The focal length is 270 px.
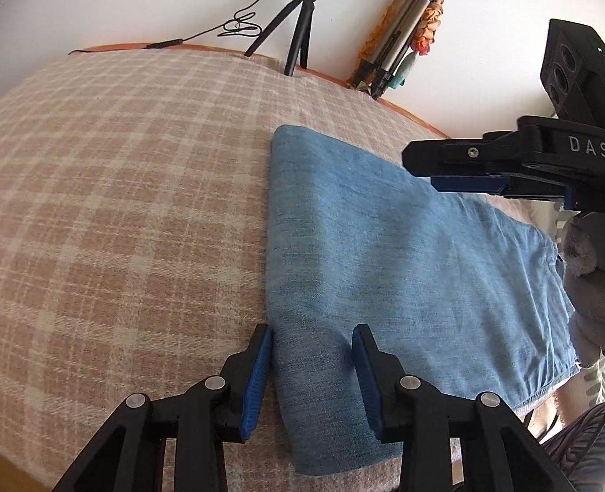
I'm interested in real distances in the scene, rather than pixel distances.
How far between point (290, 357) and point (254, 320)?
1.41 inches

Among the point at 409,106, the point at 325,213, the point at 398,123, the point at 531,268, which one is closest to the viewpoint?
the point at 325,213

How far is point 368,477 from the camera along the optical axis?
0.360 feet

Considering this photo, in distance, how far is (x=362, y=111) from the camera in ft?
1.424

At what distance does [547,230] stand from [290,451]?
32.67 inches

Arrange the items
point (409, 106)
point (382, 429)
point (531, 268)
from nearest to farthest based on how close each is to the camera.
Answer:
point (382, 429) < point (531, 268) < point (409, 106)

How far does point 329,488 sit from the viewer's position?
101 mm

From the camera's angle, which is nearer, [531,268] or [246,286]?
[246,286]

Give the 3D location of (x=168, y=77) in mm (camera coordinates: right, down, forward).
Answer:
(-190, -238, 297)

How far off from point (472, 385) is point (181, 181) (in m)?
0.268

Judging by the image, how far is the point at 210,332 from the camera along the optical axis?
0.135 meters

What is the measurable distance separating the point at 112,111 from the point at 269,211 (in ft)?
0.748

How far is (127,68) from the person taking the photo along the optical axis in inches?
11.45

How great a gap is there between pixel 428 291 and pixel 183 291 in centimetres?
16.9

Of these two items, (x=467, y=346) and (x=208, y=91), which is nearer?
(x=467, y=346)

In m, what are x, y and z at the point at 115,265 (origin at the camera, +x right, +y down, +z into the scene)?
(-0.111, 0.010, 0.135)

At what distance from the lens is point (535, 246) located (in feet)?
1.066

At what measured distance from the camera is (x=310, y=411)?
0.356 ft

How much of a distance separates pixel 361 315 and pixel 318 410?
0.063 m

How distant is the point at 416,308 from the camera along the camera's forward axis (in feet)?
0.576

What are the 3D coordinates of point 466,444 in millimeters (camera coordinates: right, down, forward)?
(50, 61, 56)

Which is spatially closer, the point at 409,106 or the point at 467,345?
the point at 467,345

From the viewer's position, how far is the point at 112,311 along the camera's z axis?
12.0 centimetres
